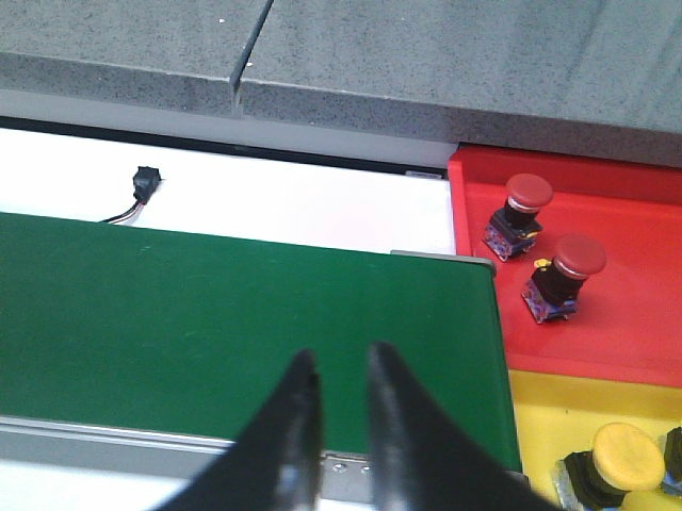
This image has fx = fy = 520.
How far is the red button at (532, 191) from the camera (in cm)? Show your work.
Real size ~ 3.6 cm
Edges: (508, 191), (552, 191)
Size in pixels = 552 - 508 = 44 px
Depth = focal length * real size / size in pixels = 520 * 3.6 / 44 = 42.5 cm
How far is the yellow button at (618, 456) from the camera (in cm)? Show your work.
Real size ~ 3.7 cm
Edges: (593, 456), (662, 456)
Size in pixels = 662 - 593 = 69 px
Depth = focal length * real size / size in pixels = 520 * 3.7 / 69 = 27.9 cm
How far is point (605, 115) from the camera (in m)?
0.48
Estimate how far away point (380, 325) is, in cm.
34.5
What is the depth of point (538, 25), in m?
0.60
